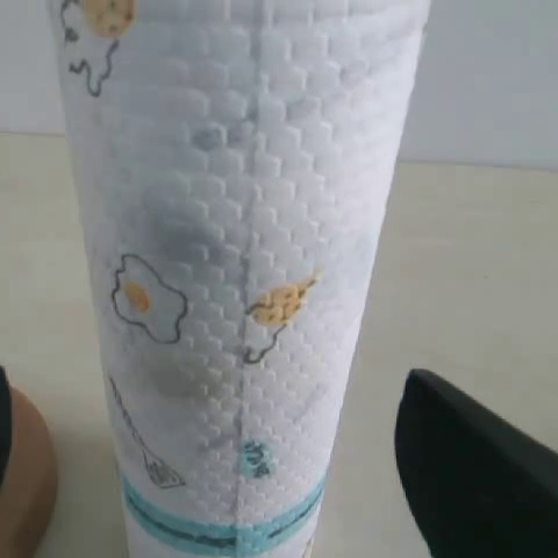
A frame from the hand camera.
1. Straight-line distance, gripper fingertips to the paper towel roll? In inches, please. Answer in a sentence.
The paper towel roll is located 2.3 in from the end effector's fingertips.
